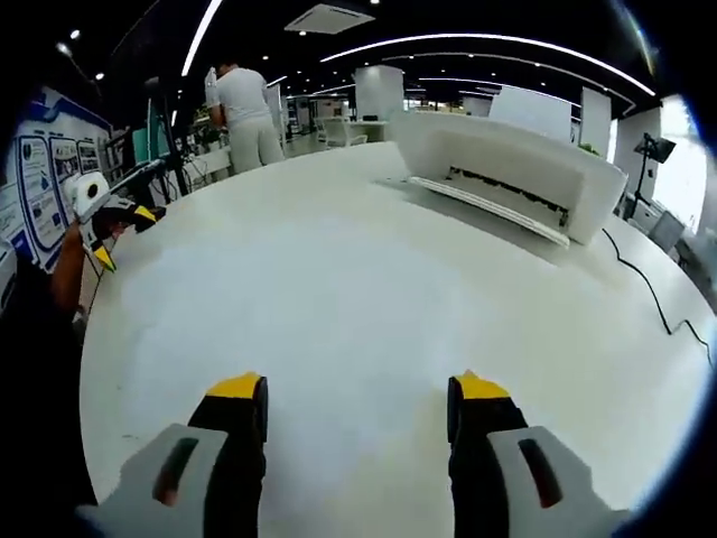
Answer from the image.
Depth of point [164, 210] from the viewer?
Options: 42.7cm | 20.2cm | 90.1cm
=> 42.7cm
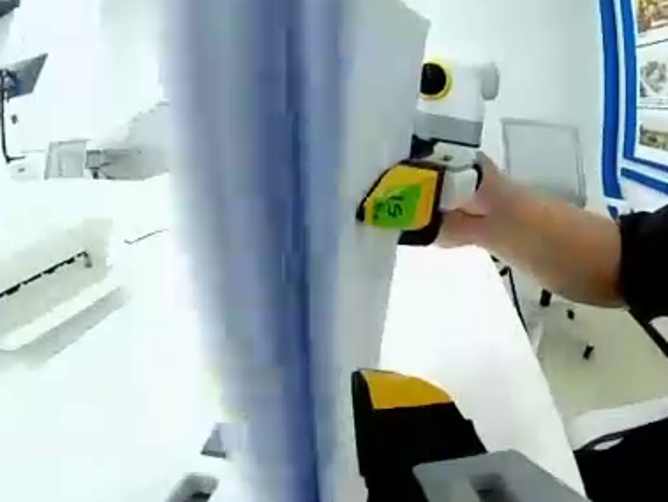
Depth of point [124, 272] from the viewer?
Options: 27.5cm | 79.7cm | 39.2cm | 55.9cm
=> 55.9cm
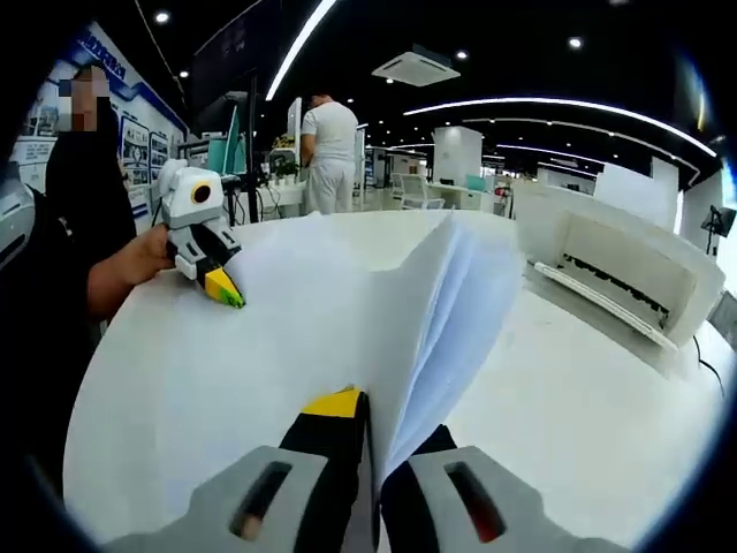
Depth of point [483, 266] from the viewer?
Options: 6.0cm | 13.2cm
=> 6.0cm
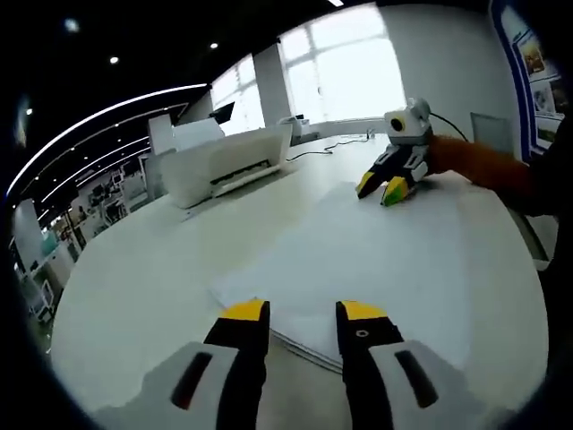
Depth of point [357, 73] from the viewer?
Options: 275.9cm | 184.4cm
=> 184.4cm
